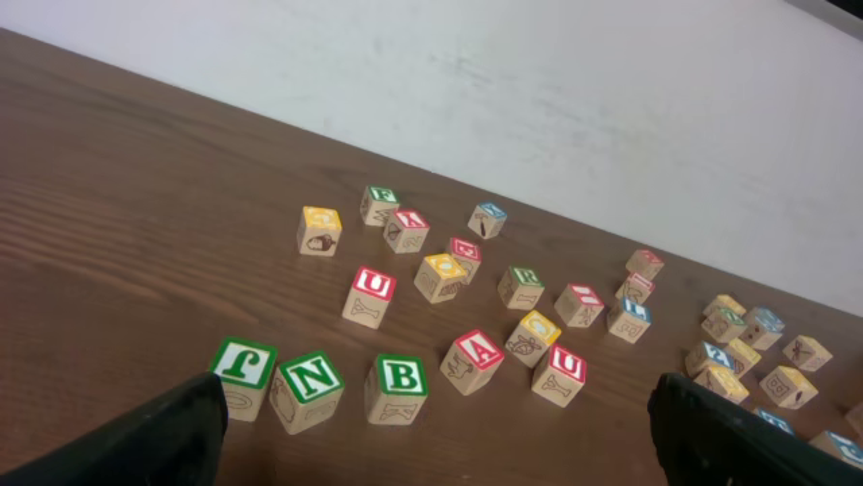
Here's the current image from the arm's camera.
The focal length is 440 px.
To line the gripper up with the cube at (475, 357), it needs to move 29 mm to the right.
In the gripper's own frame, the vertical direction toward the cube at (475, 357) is down.
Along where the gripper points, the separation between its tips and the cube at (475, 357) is 170 mm.
